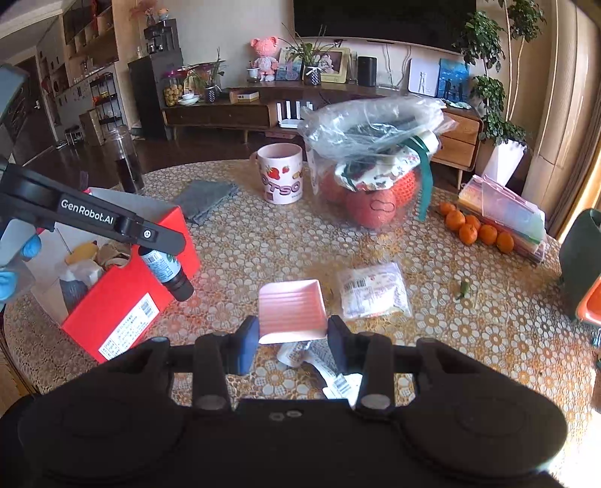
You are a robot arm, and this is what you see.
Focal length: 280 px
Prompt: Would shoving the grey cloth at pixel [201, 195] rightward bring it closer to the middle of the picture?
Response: Yes

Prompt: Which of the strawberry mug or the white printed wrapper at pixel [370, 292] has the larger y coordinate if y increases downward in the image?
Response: The white printed wrapper

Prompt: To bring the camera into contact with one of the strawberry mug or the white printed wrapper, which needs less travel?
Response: The white printed wrapper

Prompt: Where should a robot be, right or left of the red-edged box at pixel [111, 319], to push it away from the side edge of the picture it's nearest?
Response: Left

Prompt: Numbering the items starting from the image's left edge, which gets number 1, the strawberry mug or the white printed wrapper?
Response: The strawberry mug

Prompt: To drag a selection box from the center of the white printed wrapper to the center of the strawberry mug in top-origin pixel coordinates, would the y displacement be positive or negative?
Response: Negative

